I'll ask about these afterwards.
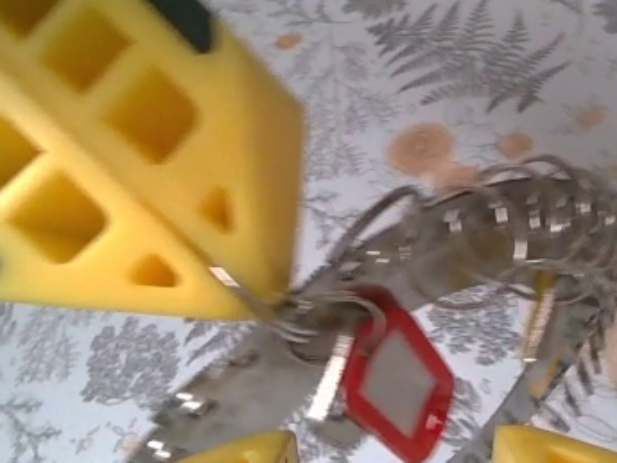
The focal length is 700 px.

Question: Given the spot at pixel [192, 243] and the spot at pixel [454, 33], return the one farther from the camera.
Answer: The spot at pixel [454, 33]

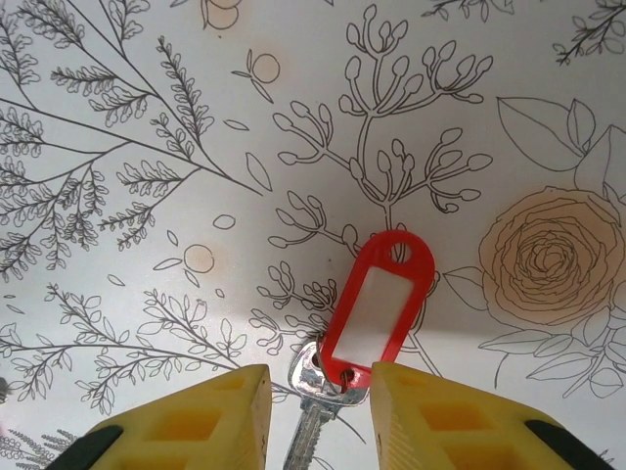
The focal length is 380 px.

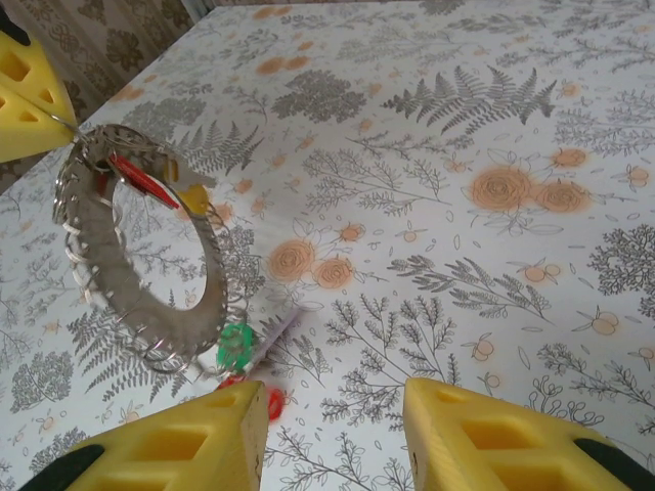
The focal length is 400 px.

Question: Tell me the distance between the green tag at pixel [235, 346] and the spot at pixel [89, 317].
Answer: 18.2 centimetres

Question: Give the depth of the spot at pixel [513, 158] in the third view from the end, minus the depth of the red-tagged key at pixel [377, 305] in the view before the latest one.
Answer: 27.1 centimetres

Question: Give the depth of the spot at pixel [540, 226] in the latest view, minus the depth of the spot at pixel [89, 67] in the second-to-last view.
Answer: 17.7 centimetres

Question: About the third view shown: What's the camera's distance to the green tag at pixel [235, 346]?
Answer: 27.4 centimetres

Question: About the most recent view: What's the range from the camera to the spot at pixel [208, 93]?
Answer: 54.5 centimetres

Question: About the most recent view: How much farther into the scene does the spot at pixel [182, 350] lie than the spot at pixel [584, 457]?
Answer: 15.1 centimetres

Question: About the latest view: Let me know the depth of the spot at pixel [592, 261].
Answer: 25.1 centimetres

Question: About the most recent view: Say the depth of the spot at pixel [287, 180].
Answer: 38.9 centimetres

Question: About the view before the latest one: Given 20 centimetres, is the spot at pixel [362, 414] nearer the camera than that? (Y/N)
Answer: Y

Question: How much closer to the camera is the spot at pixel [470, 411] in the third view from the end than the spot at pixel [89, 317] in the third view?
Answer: 5.9 centimetres

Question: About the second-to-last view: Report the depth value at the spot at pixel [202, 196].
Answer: 10.5 centimetres

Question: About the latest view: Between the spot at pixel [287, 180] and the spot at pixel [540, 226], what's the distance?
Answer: 22.5 centimetres

